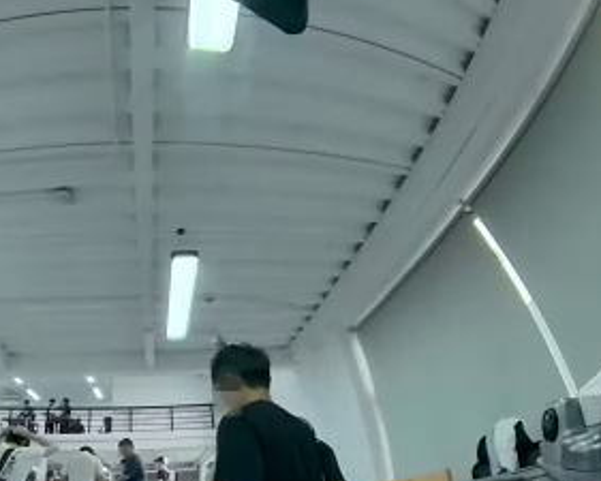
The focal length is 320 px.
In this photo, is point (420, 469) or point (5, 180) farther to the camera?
point (420, 469)

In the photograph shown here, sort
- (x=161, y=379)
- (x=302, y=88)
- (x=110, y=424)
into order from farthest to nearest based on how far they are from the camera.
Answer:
1. (x=161, y=379)
2. (x=110, y=424)
3. (x=302, y=88)

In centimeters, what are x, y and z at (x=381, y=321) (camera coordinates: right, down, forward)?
(91.1, 84.6, 361.6)

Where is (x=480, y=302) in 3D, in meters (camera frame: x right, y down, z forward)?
(1.477, 0.425, 2.664)

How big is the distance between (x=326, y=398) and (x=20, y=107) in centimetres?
413.0

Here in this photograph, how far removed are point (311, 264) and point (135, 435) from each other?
2812mm

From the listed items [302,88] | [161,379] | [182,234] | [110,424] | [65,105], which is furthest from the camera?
[161,379]

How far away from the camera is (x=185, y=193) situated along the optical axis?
2202 mm

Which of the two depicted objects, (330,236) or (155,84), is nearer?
(155,84)

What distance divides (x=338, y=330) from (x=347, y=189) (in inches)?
77.11

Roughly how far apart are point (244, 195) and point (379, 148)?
3.216 ft

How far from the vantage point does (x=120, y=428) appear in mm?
2977

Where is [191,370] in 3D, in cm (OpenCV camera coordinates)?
(-128.5, 157.9, 359.1)

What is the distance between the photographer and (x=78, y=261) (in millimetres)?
2284

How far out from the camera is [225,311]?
3.28m

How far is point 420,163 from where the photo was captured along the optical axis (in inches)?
100.98

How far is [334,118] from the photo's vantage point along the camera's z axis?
2158mm

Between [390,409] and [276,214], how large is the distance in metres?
2.30

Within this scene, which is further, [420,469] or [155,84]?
[420,469]

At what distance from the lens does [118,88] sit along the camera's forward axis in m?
1.60

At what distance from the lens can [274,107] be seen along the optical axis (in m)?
2.00

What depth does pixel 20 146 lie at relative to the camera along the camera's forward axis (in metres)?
1.55

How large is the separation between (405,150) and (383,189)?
33.5 cm
